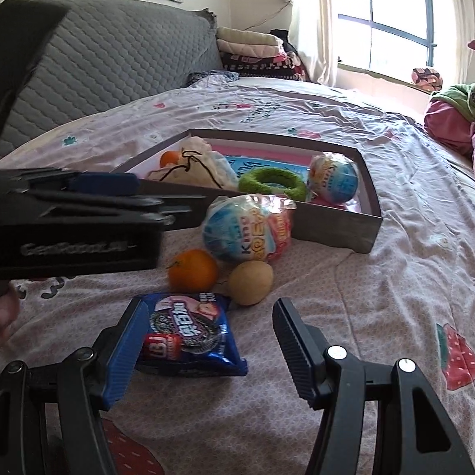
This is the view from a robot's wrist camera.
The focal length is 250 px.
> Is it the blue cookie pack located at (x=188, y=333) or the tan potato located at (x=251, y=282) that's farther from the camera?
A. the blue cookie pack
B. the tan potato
B
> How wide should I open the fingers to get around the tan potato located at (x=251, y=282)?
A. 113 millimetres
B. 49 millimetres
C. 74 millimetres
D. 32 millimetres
D
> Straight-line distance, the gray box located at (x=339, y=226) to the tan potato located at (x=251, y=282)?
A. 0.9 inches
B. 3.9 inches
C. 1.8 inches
B
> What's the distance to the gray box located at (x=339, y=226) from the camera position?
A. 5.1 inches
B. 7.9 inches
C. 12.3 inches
B
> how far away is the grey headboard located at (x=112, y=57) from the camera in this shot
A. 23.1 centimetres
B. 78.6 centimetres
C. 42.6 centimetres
B
